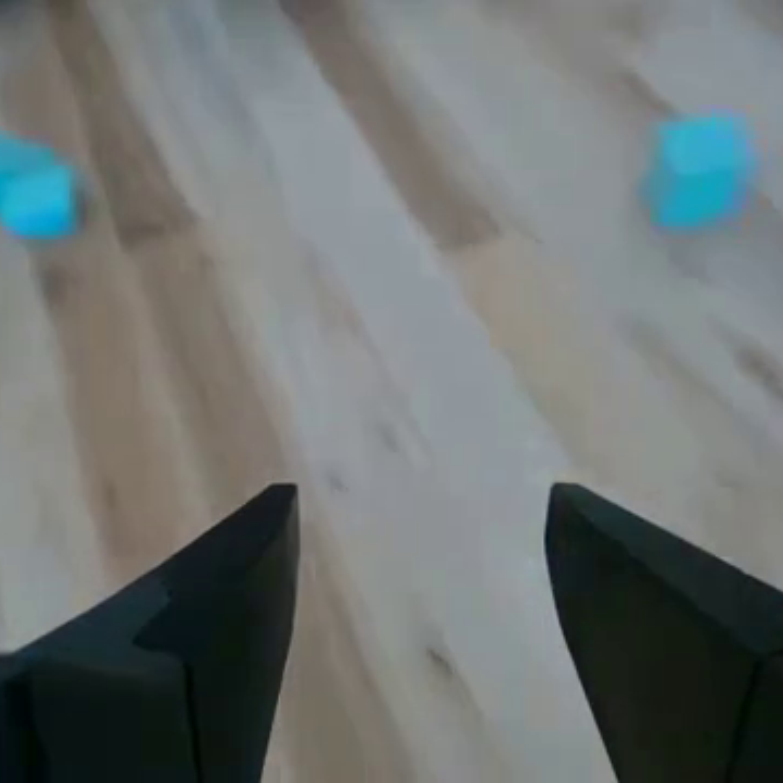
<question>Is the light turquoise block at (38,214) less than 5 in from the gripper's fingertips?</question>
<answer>nope</answer>
